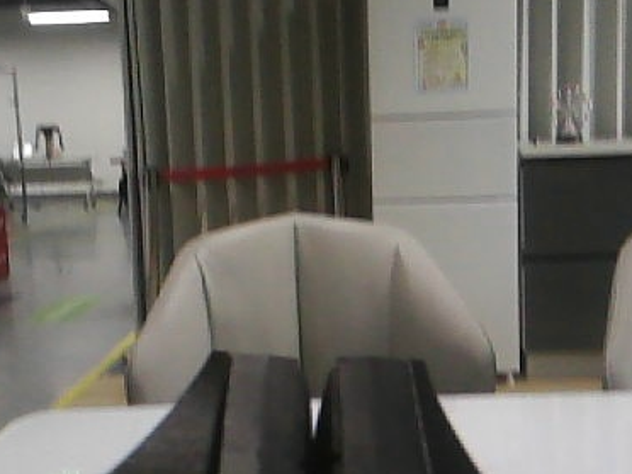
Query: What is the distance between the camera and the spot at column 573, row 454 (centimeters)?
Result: 74.0 cm.
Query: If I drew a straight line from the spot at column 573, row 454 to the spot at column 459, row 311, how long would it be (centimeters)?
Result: 39.6 cm.
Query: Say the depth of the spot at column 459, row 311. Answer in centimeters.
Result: 112.4 cm.
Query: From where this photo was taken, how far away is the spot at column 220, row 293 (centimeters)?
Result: 116.3 cm.
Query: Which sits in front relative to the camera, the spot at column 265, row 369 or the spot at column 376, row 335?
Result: The spot at column 265, row 369.
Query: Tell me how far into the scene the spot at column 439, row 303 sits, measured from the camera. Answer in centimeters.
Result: 113.2 cm.
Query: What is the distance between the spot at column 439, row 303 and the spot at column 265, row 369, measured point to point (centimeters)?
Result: 103.7 cm.
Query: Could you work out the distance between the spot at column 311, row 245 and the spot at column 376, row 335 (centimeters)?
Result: 16.3 cm.
